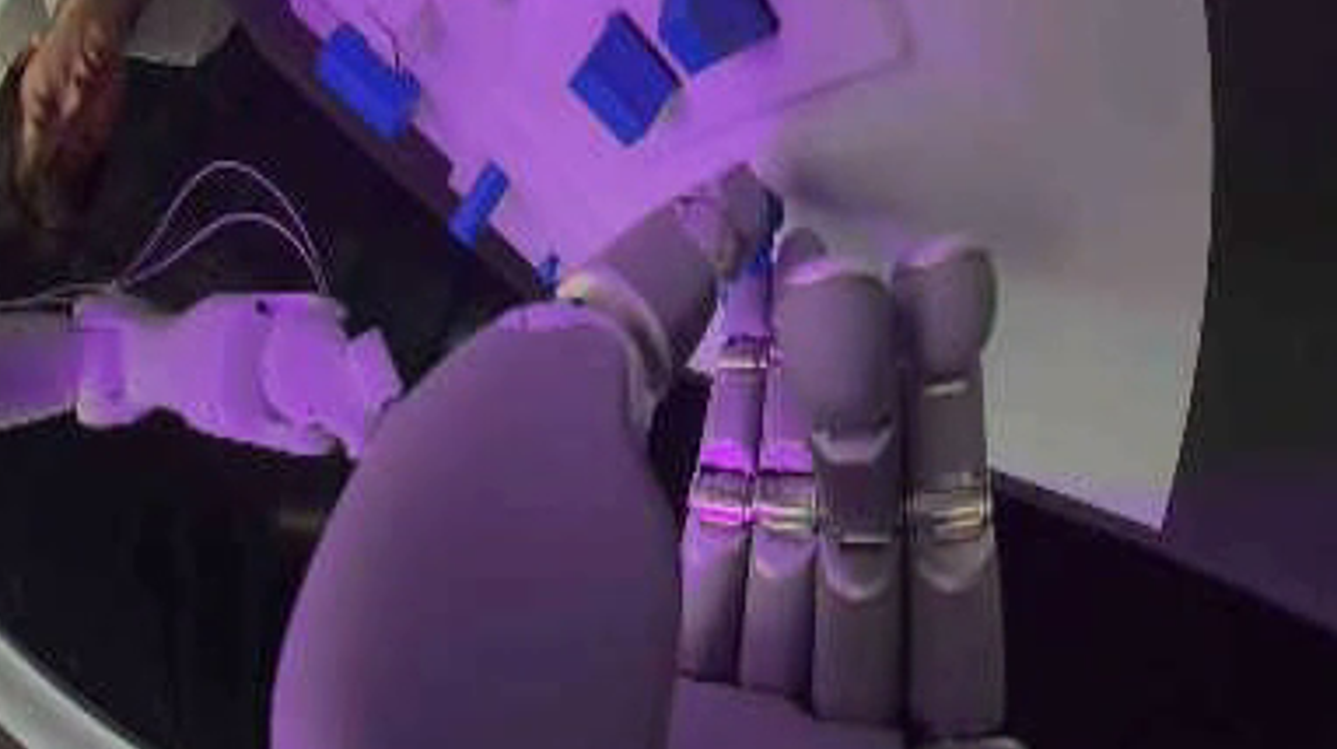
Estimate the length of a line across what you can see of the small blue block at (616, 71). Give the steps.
Actual size: about 2.0 cm
Opposite edges: (592, 47), (656, 112)
Size in the image = sqrt((656 - 592)^2 + (112 - 47)^2) = 91 px
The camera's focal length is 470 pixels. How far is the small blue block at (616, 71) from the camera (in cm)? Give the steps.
Depth = focal length * actual size / size in the image = 470 * 2.0 / 91 = 10.3 cm
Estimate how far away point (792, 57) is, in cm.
8.3
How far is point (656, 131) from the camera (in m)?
0.134
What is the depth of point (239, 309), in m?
0.289
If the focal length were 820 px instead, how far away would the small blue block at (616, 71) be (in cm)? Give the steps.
Depth = focal length * actual size / size in the image = 820 * 2.0 / 91 = 18.0 cm
